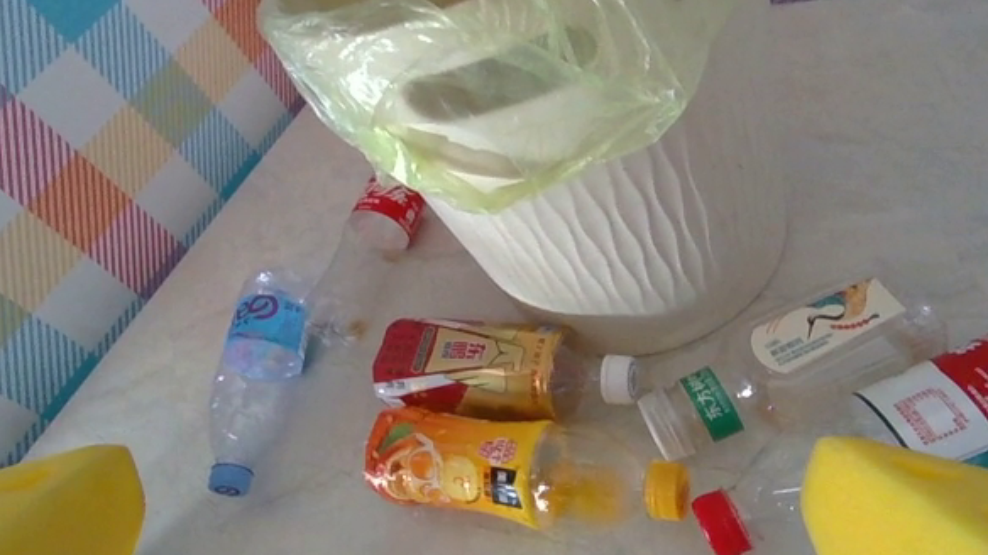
Measured against the claw, the orange-filled bottle at pixel [484, 467] lies right.
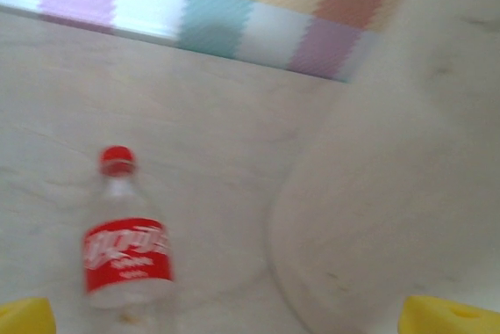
Measured against the claw, the bin at pixel [403, 193] lies right.
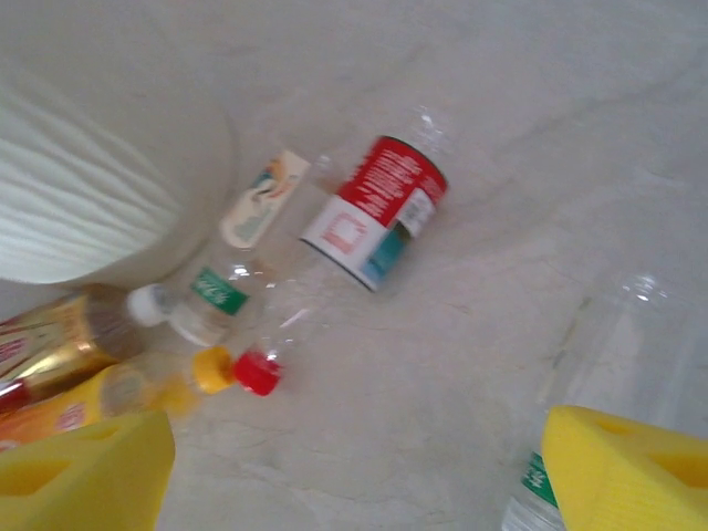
Measured against the claw, the red-labelled bottle at pixel [377, 211] lies right.
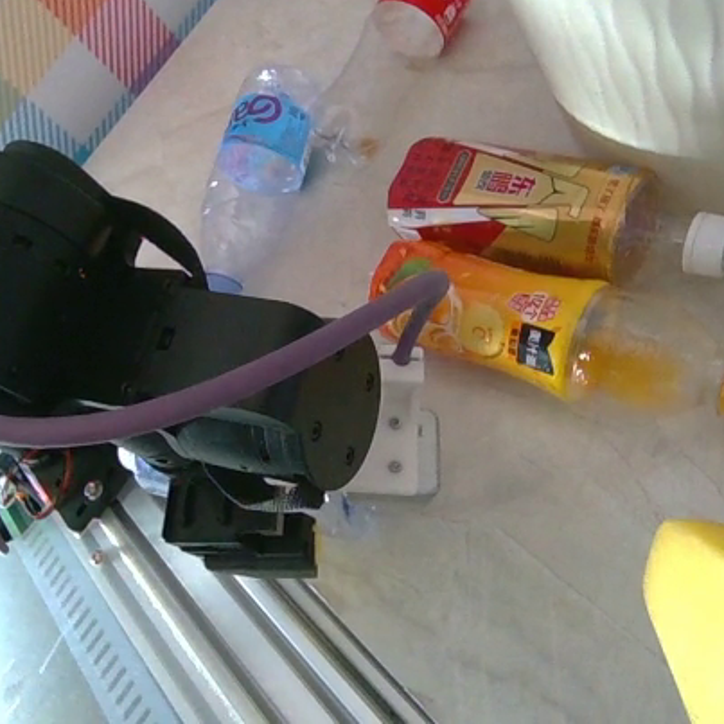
Measured against the claw, the red-label bottle at pixel [523, 205] lies right.
